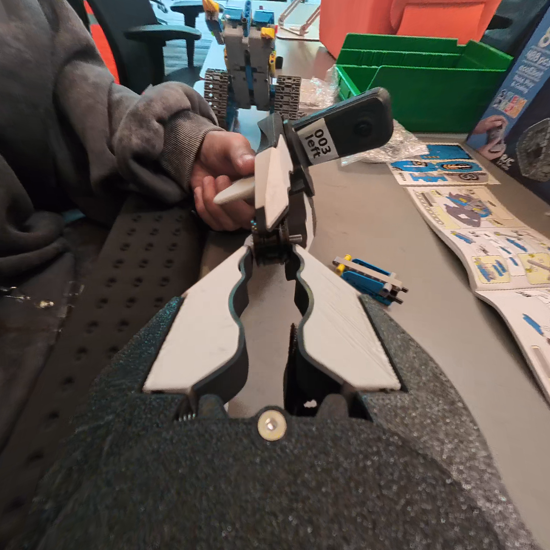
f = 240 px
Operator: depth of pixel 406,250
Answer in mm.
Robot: roughly 291 mm
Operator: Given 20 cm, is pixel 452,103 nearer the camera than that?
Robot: no
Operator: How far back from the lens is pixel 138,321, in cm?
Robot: roughly 20.1 cm
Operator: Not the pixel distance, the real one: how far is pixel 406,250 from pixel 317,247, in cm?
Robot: roughly 10.8 cm
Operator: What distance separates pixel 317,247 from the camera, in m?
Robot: roughly 0.287 m
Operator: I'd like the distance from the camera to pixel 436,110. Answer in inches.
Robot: roughly 17.1 in
